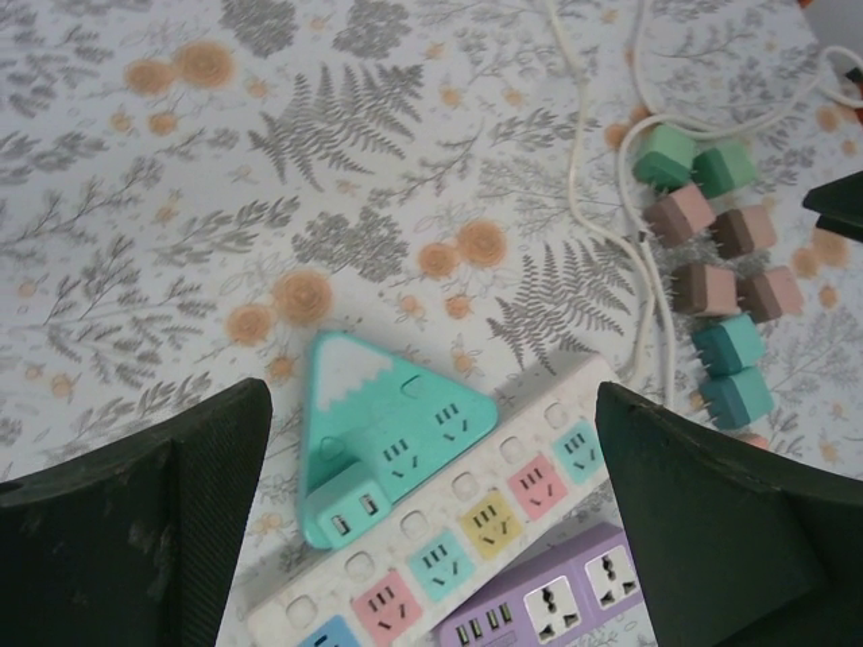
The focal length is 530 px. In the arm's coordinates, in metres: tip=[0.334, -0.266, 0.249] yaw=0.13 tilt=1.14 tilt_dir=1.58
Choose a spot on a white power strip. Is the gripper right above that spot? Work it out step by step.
White power strip: at (472, 502)
Spot straight below the gripper: (355, 430)
Error right in the picture ~ 0.082 m
Error up in the picture ~ -0.045 m
Picture right, in the arm's axes = (cos(yaw), sin(yaw)) = (cos(0.13), sin(0.13)) = (0.992, 0.130)
Picture up, in the arm's axes = (-sin(yaw), cos(yaw)) = (-0.130, 0.992)
Move = error right * picture right + error up * picture up = 0.082 * (0.992, 0.130) + (-0.045) * (-0.130, 0.992) = (0.087, -0.034) m
Goal = tip + move = (0.334, -0.266) + (0.087, -0.034) = (0.421, -0.300) m
Length of the move = sqrt(0.087**2 + (-0.034)**2) = 0.093 m
Lined up (within 0.02 m)? 0.093 >= 0.02, so no
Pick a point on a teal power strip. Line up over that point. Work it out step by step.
Teal power strip: at (387, 421)
Spot straight below the gripper: (355, 430)
Error right in the picture ~ 0.021 m
Error up in the picture ~ 0.006 m
Picture right, in the arm's axes = (cos(yaw), sin(yaw)) = (cos(0.13), sin(0.13)) = (0.992, 0.130)
Picture up, in the arm's axes = (-sin(yaw), cos(yaw)) = (-0.130, 0.992)
Move = error right * picture right + error up * picture up = 0.021 * (0.992, 0.130) + 0.006 * (-0.130, 0.992) = (0.020, 0.009) m
Goal = tip + move = (0.334, -0.266) + (0.020, 0.009) = (0.354, -0.257) m
Length of the move = sqrt(0.020**2 + 0.009**2) = 0.022 m
Lined up before the move (within 0.02 m)? 0.022 >= 0.02, so no
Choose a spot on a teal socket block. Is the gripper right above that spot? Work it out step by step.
Teal socket block: at (730, 347)
Spot straight below the gripper: (355, 430)
Error right in the picture ~ 0.307 m
Error up in the picture ~ 0.074 m
Picture right, in the arm's axes = (cos(yaw), sin(yaw)) = (cos(0.13), sin(0.13)) = (0.992, 0.130)
Picture up, in the arm's axes = (-sin(yaw), cos(yaw)) = (-0.130, 0.992)
Move = error right * picture right + error up * picture up = 0.307 * (0.992, 0.130) + 0.074 * (-0.130, 0.992) = (0.295, 0.113) m
Goal = tip + move = (0.334, -0.266) + (0.295, 0.113) = (0.629, -0.153) m
Length of the move = sqrt(0.295**2 + 0.113**2) = 0.316 m
Lined up (within 0.02 m)? 0.316 >= 0.02, so no
